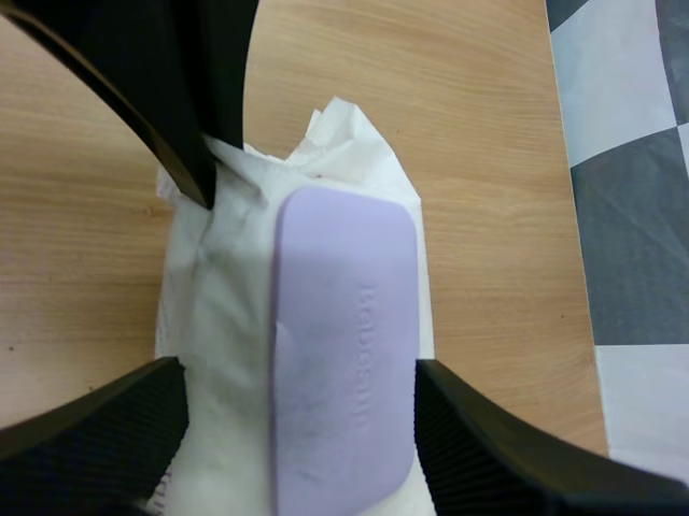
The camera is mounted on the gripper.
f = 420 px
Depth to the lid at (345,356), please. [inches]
5.4 inches.
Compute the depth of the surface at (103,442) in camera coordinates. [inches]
3.0 inches.
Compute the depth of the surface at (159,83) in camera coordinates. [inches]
4.0 inches.
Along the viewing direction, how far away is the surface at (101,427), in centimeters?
7.5 centimeters.
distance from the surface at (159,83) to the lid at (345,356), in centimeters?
9.5 centimeters.
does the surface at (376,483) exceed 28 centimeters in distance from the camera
No.
